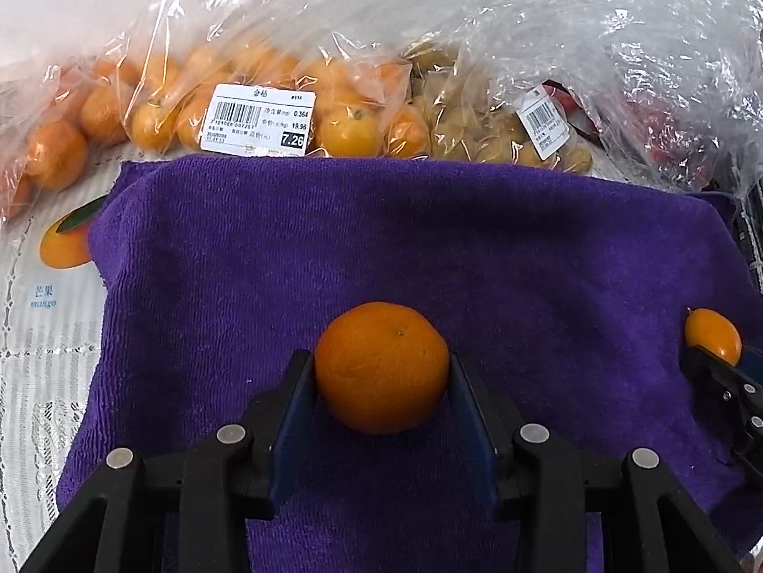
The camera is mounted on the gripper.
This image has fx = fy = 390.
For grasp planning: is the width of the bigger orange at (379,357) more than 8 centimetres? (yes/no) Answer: no
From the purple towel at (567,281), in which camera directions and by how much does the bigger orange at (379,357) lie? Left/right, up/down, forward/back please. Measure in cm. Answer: left by 9.2, down by 1.7, back by 6.9
